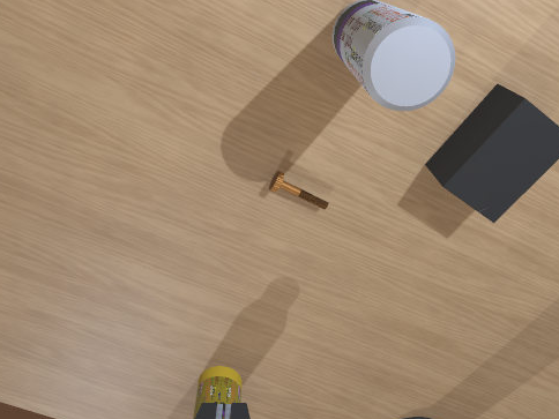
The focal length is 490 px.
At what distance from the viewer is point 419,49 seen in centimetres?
27.1

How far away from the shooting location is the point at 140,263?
48.7cm

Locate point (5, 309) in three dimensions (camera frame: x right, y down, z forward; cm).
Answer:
(-28.2, 10.3, 50.7)

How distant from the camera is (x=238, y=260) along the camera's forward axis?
0.489m

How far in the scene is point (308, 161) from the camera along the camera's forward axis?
1.454ft

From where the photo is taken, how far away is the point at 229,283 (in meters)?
0.502

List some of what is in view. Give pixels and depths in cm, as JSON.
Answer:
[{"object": "block", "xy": [498, 152], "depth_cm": 39.3}, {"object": "can", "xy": [394, 53], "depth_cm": 27.1}, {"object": "bolt", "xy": [295, 191], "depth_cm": 44.2}]

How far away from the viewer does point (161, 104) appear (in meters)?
0.414

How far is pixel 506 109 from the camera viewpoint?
1.270 ft

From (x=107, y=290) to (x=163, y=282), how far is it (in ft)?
0.189

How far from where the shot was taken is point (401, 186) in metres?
0.459

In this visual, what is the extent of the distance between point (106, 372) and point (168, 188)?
241mm

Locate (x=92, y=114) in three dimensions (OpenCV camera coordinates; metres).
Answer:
(-0.159, -0.081, 0.416)
